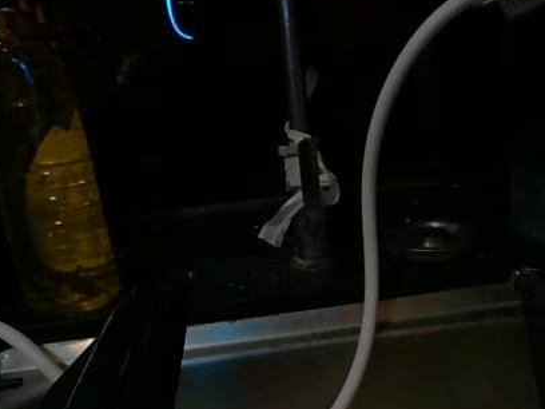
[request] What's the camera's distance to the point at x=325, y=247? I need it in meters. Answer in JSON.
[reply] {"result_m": 0.433}
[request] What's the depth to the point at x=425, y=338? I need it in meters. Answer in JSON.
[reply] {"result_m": 0.393}
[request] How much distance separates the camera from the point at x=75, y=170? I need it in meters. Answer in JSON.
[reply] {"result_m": 0.420}
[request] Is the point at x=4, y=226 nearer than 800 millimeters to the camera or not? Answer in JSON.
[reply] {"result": true}
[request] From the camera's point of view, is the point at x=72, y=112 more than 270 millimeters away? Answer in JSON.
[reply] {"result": true}
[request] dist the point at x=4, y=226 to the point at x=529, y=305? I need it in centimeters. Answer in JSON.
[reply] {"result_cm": 42.7}
